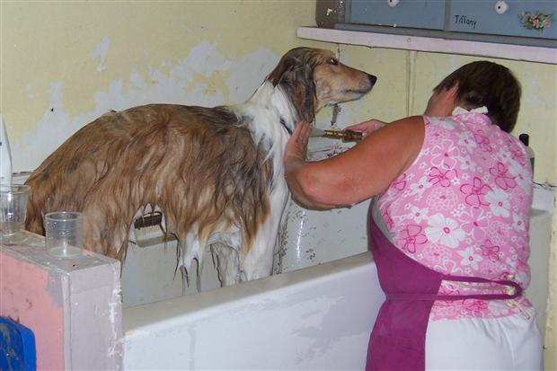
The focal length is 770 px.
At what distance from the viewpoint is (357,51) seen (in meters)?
3.19

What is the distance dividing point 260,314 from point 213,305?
137mm

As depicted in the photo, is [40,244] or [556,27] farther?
[556,27]

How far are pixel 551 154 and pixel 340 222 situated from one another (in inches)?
35.5

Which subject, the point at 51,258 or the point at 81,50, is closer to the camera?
the point at 51,258

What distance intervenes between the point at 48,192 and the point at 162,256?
70cm

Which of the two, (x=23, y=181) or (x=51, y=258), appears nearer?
(x=51, y=258)

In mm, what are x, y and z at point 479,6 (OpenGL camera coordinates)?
(689, 613, -2641)

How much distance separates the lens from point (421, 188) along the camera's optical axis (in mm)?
1784

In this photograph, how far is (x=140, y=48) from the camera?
277 centimetres

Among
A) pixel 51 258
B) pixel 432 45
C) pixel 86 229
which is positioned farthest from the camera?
pixel 432 45

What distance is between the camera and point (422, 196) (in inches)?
70.2

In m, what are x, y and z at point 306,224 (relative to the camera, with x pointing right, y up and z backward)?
(0.12, -0.16, -3.20)

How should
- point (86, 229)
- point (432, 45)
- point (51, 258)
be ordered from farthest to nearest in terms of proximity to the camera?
point (432, 45) → point (86, 229) → point (51, 258)

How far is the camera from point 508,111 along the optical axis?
79.2 inches

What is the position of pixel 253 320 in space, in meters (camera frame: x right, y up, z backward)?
(-0.06, -0.30, -1.74)

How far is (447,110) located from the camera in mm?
2035

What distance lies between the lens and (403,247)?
1830 mm

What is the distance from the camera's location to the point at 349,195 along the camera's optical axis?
5.92 feet

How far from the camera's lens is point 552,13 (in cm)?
244

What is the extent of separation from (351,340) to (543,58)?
1.12m

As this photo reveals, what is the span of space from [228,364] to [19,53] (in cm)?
132

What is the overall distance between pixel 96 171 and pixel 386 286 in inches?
35.0
